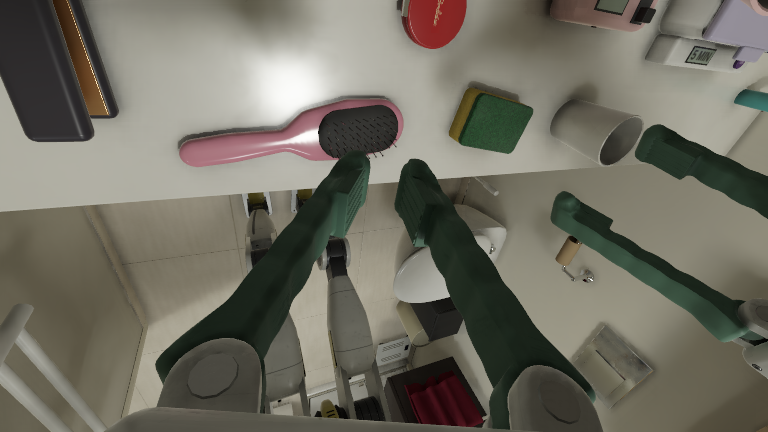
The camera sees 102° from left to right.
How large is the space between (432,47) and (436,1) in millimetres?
39

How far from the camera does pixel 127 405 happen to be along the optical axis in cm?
118.4

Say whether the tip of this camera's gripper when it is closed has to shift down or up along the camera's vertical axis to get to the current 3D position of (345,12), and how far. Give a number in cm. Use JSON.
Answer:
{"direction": "up", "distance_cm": 17.1}

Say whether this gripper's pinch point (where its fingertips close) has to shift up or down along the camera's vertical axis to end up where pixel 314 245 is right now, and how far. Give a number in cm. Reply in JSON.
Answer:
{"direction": "down", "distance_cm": 3.1}

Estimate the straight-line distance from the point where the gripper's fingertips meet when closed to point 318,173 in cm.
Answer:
21.8

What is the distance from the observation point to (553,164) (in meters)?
0.531

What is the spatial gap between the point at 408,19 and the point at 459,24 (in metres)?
0.058

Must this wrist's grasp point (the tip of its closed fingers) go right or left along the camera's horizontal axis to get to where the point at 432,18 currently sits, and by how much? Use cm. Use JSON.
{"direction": "right", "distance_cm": 4.8}

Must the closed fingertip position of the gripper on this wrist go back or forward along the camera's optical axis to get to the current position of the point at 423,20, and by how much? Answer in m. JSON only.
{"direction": "forward", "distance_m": 0.129}

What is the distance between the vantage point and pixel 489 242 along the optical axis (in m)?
1.340

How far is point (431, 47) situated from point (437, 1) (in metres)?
0.039

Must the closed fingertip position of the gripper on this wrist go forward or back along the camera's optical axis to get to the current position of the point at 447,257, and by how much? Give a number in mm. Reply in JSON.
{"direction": "back", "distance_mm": 48}

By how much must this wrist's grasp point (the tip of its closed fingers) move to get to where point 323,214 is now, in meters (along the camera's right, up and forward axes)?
(-0.023, -0.019, -0.052)

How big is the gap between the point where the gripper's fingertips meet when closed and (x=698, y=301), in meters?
0.199

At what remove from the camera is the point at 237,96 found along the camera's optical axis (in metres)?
0.299

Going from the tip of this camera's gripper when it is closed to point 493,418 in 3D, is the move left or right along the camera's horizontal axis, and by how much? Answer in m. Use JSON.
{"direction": "right", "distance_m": 0.030}

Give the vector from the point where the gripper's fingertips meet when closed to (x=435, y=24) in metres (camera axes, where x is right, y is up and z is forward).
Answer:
(0.052, 0.171, 0.135)

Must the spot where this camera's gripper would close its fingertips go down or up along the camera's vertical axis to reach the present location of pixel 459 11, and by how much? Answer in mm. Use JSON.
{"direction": "up", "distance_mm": 185}

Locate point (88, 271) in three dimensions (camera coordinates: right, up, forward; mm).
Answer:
(-975, -183, 1034)

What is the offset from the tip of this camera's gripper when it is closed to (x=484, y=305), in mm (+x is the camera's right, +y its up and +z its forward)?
(33, -48, -75)
